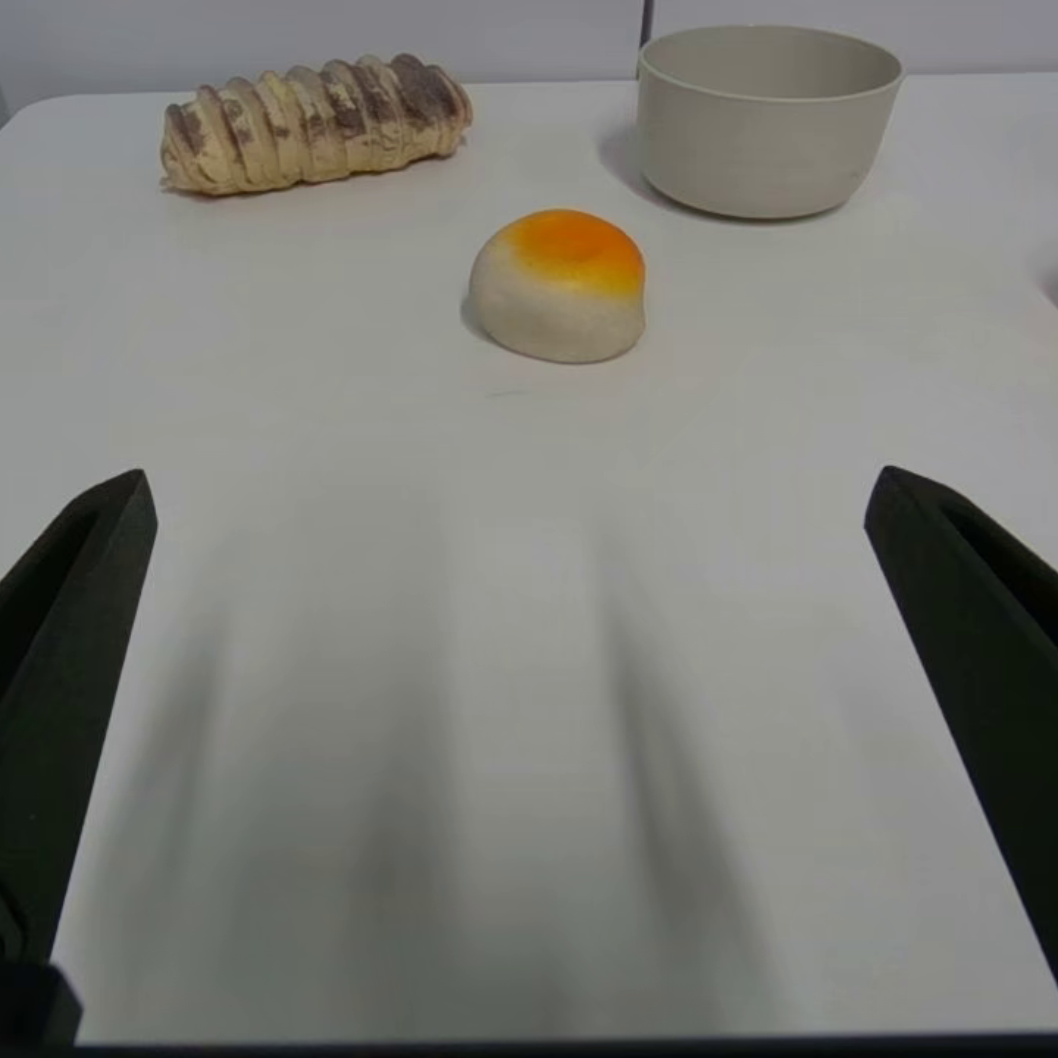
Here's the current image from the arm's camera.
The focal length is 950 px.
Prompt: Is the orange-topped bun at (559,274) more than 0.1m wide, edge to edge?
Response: no

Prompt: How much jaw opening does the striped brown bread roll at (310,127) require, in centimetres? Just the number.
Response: 5.6

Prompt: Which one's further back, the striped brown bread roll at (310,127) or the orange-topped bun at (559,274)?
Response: striped brown bread roll

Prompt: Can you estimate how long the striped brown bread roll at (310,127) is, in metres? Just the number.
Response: 0.153

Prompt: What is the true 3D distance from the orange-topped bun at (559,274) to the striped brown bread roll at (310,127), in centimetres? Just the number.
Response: 19.5

